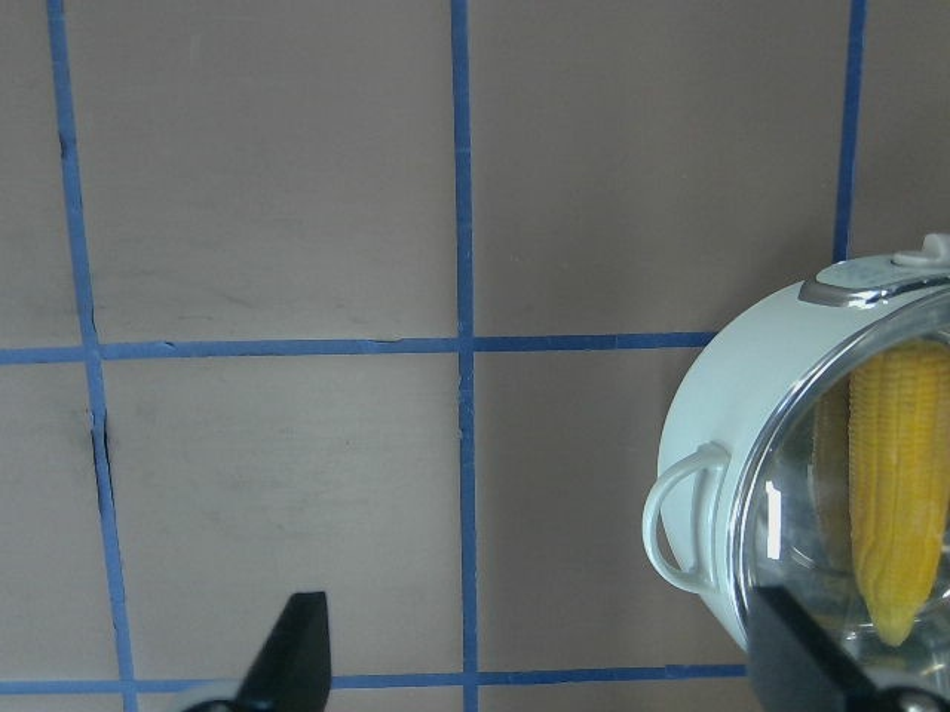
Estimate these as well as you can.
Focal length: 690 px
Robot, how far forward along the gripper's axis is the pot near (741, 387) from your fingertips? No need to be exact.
7 in
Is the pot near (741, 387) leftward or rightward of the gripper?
right
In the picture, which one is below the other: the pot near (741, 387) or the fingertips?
the fingertips
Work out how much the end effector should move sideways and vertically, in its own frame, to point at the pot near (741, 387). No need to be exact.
right by 5 in, then up by 1 in
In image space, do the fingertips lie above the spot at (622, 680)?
yes
